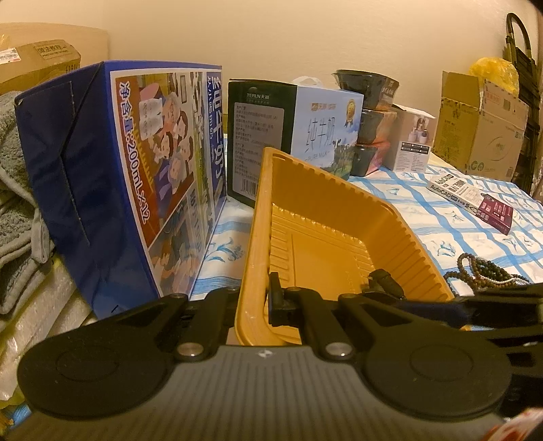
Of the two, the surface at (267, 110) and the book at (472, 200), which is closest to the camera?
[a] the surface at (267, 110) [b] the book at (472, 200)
a
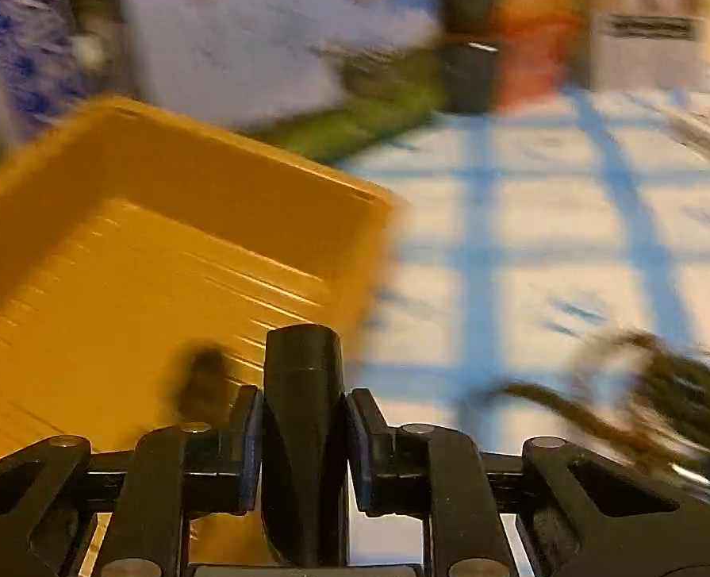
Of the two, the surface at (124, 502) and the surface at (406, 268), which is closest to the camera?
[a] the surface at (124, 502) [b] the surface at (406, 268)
a
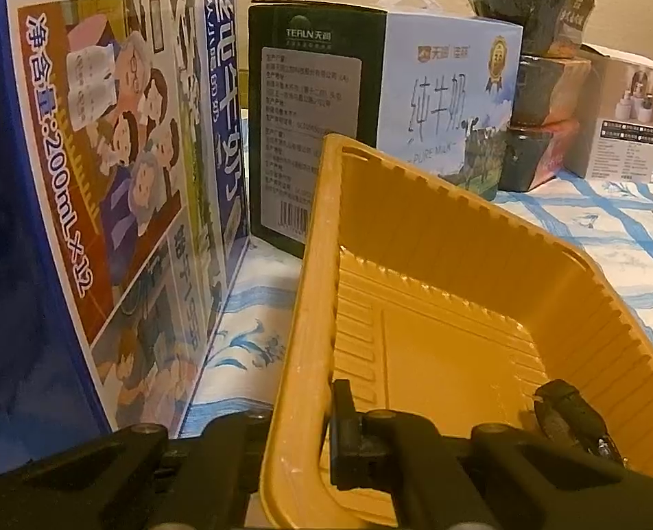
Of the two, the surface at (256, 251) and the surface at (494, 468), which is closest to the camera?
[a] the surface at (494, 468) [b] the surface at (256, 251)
a
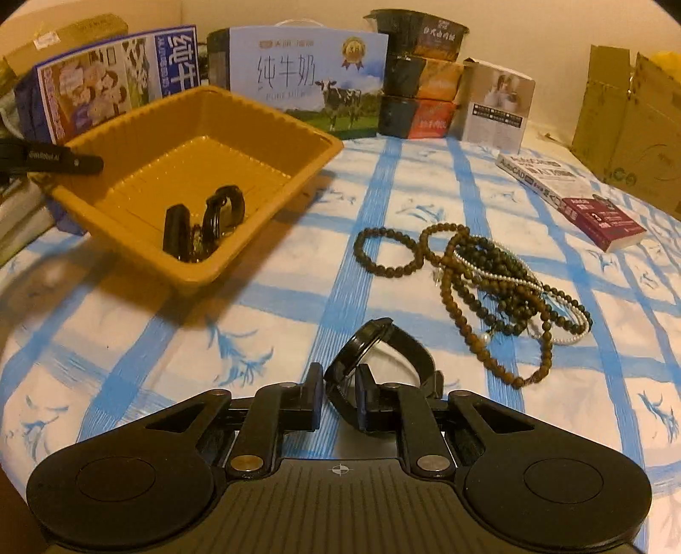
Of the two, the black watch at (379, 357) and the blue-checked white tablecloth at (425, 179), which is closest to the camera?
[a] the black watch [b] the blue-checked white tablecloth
a
